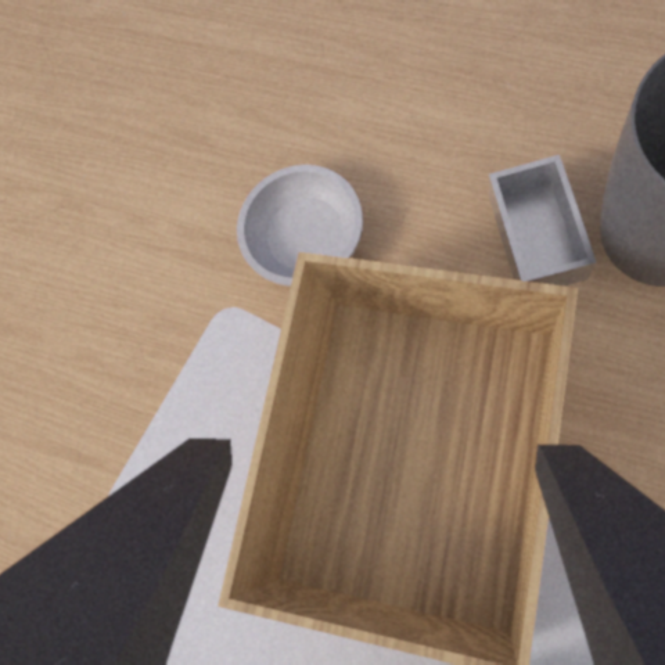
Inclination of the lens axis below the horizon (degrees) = 71
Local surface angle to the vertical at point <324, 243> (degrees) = 90
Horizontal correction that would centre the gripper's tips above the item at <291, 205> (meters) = 0.208
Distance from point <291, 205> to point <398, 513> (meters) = 0.233
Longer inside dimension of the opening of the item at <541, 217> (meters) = 0.071
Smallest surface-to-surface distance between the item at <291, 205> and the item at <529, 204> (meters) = 0.090
